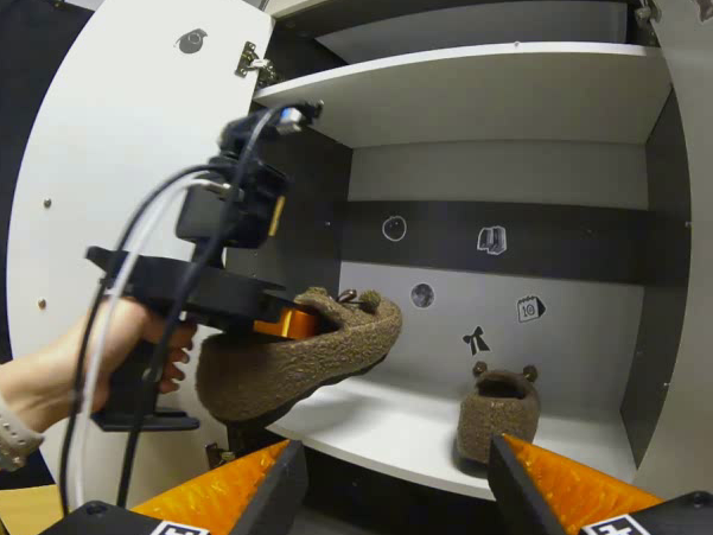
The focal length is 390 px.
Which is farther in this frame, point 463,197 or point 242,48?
point 463,197

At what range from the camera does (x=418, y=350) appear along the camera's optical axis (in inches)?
22.84

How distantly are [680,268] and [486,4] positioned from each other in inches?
17.51

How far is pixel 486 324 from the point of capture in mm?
523

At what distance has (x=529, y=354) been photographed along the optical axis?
0.49m

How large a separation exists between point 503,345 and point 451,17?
1.824 ft

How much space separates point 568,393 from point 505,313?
166 millimetres

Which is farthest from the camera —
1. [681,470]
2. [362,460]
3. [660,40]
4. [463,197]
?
[463,197]

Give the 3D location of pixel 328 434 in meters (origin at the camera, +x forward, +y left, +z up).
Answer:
(0.371, 0.034, -0.204)

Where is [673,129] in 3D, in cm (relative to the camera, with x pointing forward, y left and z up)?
(26.5, -32.5, 17.0)

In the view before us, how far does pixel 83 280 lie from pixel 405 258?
46.0cm

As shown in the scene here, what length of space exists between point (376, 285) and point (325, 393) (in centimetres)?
22.1

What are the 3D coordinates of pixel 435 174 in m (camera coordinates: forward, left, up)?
(0.582, -0.126, 0.170)

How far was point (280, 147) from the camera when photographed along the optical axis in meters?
0.52

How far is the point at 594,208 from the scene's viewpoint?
0.45 meters

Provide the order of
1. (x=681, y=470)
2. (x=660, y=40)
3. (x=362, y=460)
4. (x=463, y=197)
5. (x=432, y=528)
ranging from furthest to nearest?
(x=463, y=197)
(x=432, y=528)
(x=362, y=460)
(x=660, y=40)
(x=681, y=470)

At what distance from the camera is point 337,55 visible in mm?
581

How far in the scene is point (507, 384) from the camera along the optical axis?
365mm

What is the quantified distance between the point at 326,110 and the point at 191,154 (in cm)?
21.1

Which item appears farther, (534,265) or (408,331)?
(408,331)

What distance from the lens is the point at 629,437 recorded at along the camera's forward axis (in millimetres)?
311

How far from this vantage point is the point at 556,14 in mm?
351

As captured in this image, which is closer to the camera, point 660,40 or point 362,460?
point 660,40
